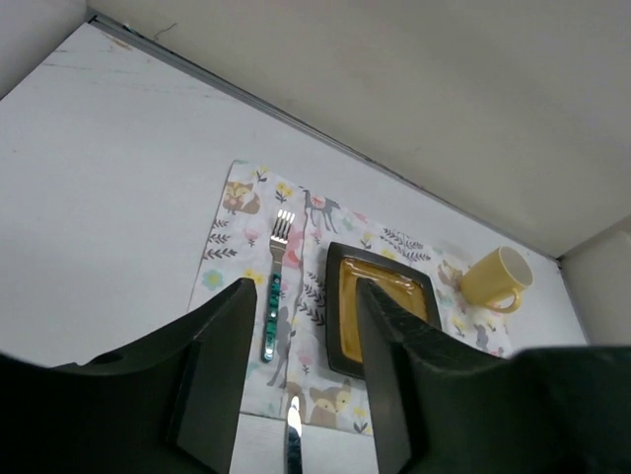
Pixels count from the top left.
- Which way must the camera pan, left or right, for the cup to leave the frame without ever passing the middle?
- left
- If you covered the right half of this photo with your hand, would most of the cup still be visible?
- no
